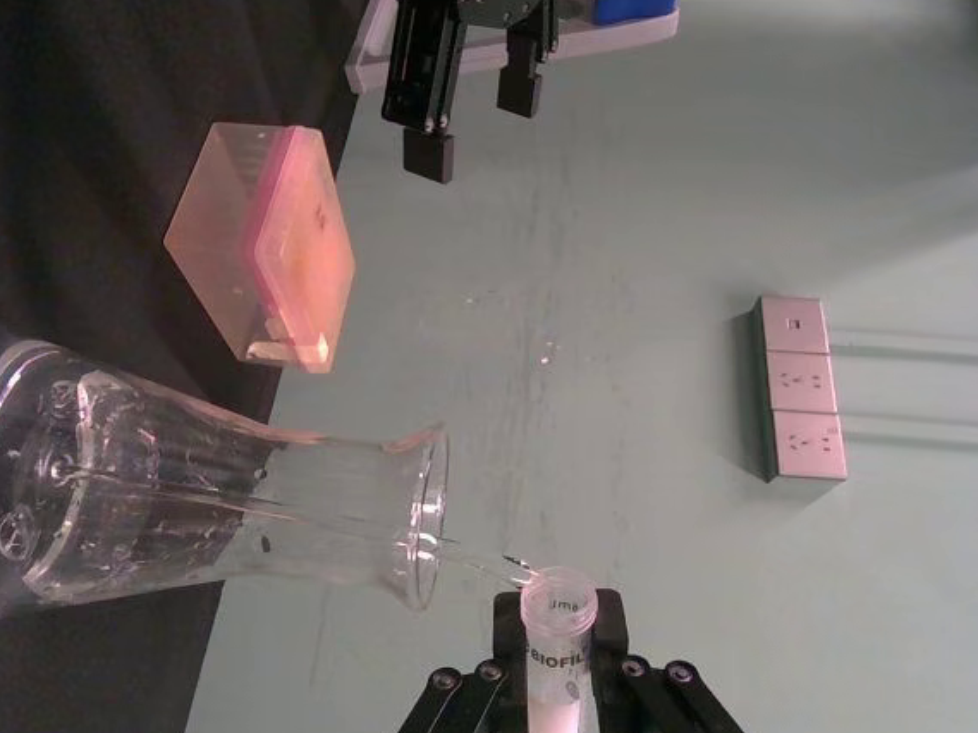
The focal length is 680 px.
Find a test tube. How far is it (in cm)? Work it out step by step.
Pixel: (557, 597)
Edges: (526, 659), (588, 659)
Apparent span = 588 - 526 = 62 px
True span ≈ 1.3 cm
Depth = focal length * true span / apparent span = 680 * 1.3 / 62 = 14.3 cm
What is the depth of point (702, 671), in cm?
72.9
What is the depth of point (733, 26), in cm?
118.6
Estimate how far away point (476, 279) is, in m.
0.927
